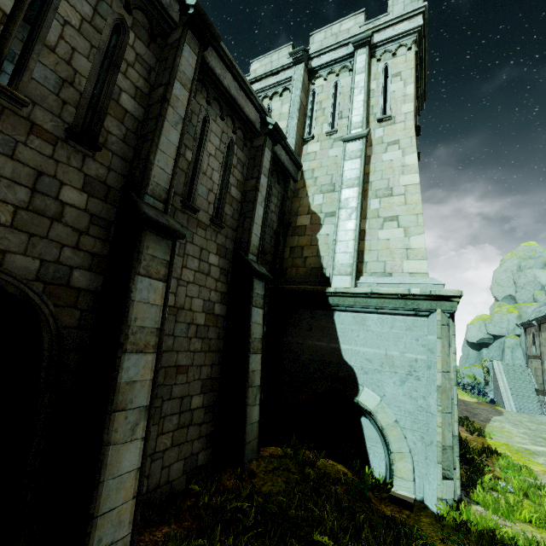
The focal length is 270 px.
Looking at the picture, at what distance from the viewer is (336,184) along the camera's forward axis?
9.85 meters

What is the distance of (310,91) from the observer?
11766 millimetres

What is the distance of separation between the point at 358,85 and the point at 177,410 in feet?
39.6

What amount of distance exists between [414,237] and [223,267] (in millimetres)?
5537

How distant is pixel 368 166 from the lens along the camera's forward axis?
31.0ft

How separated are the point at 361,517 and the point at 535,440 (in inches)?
618

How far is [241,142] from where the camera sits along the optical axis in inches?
311

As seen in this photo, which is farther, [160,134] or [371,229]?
[371,229]

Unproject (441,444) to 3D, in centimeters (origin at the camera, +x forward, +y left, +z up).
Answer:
(609, -376, -382)

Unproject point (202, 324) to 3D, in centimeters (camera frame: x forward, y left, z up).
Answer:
(630, 162, -119)

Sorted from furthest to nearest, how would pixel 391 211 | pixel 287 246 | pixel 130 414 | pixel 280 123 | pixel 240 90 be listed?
pixel 280 123
pixel 287 246
pixel 391 211
pixel 240 90
pixel 130 414

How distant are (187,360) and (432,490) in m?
6.10

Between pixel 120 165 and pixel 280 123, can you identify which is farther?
pixel 280 123

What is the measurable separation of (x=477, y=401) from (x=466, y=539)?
2622 cm

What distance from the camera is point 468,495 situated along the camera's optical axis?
22.0 ft

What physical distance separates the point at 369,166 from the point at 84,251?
882cm

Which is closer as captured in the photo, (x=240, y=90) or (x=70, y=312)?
(x=70, y=312)

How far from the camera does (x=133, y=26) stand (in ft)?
16.4

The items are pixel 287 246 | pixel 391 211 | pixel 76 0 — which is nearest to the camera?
pixel 76 0

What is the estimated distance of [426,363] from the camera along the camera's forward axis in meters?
6.79

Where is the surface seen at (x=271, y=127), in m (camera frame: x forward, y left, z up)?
(8.08, 0.04, 4.30)

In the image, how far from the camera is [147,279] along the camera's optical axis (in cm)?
430

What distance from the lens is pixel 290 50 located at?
12758 mm
